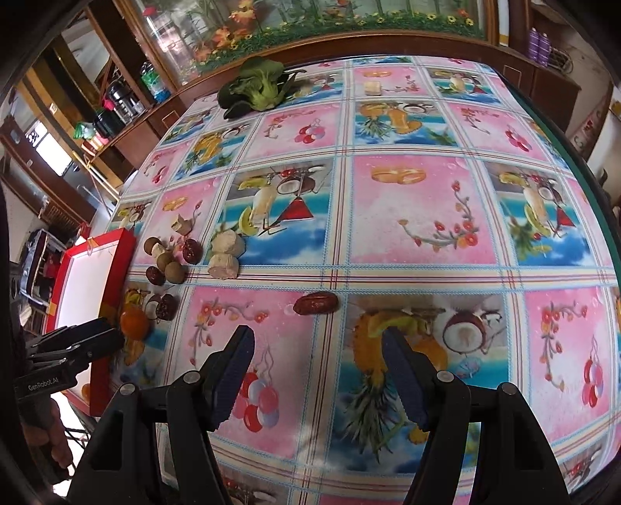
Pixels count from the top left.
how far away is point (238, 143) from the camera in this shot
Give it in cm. 30.9 centimeters
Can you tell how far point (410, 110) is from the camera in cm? 26.0 centimeters
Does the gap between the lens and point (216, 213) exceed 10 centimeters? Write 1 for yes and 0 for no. 1
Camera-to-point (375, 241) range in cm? 18.5 centimeters
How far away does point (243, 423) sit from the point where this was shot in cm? 14.3 centimeters
